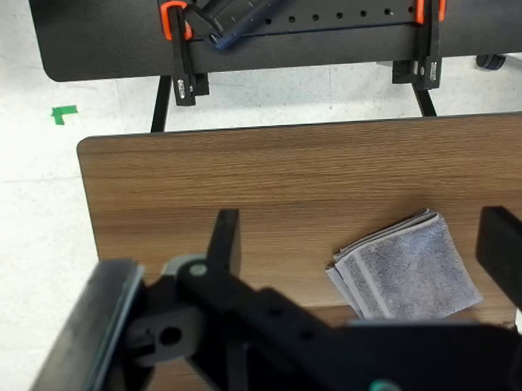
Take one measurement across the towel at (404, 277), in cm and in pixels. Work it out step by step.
True span ≈ 18.0 cm
Edge pixels: (348, 303), (458, 253)
Span in the image = √((458 - 348)² + (303 - 253)²) = 121 px
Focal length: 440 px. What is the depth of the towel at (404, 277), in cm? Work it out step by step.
Distance from the camera = focal length · true span / span in the image = 440 · 18.0 / 121 = 65.5 cm
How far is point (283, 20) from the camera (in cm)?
49.4
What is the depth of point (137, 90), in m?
1.283
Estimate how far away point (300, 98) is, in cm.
129.9
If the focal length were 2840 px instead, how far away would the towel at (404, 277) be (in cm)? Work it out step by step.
Distance from the camera = focal length · true span / span in the image = 2840 · 18.0 / 121 = 422.5 cm
